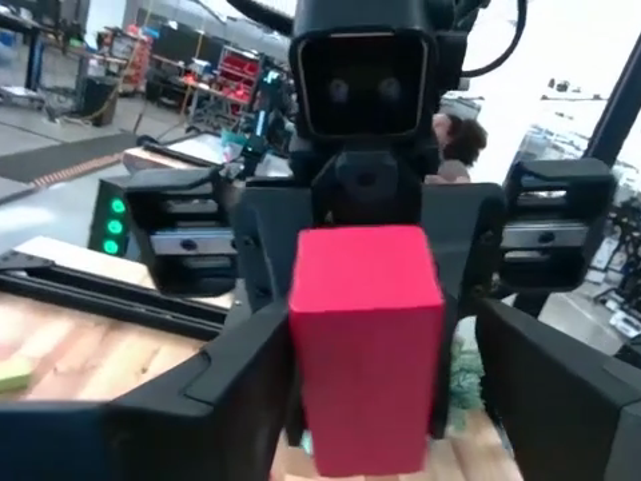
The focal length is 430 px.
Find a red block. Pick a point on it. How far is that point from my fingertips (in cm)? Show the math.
Where the fingertips would meet: at (395, 320), depth: about 11.0 cm
Red block: at (366, 293), depth: about 9.4 cm
Forward = object depth - fingertip depth = 9.4 - 11.0 = -1.6 cm
Right of the fingertips: about -0.8 cm
Down from the fingertips: about -0.9 cm
Total distance = sqrt(forward^2 + right^2 + down^2) = sqrt((-1.6)^2 + (-0.8)^2 + (-0.9)^2) = 2.0 cm
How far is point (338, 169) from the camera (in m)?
0.167
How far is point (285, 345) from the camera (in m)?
0.089
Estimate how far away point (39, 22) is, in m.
4.710
